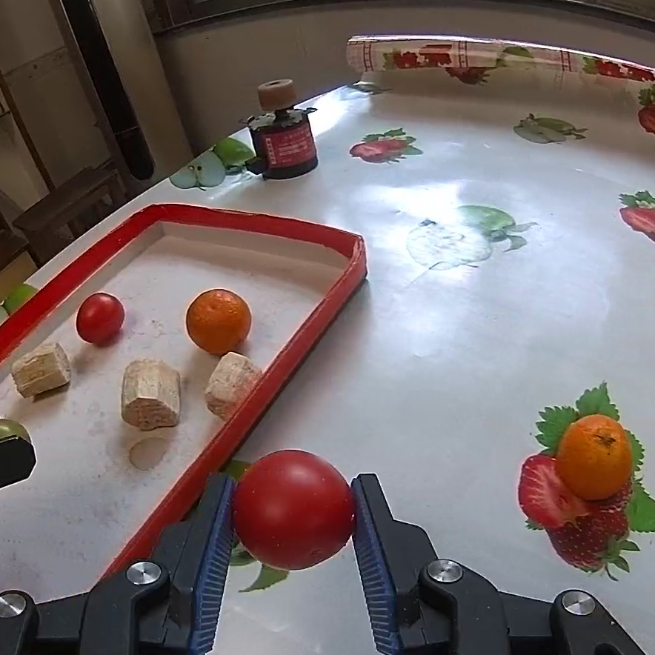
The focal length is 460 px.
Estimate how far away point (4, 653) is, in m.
0.050
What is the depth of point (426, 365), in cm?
23.0
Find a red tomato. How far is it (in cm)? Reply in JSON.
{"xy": [292, 501], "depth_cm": 10.6}
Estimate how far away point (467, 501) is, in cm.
17.8
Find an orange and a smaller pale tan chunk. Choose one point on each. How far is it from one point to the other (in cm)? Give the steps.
Orange: pixel (593, 459), depth ≈ 14.9 cm
Smaller pale tan chunk: pixel (148, 381), depth ≈ 22.3 cm
Offset across the image ≈ 19.4 cm
Depth offset = 22.3 - 14.9 = 7.4 cm
Straight-line distance = √(offset across the image² + depth offset²) = √(19.4² + 7.4²) = 20.8 cm
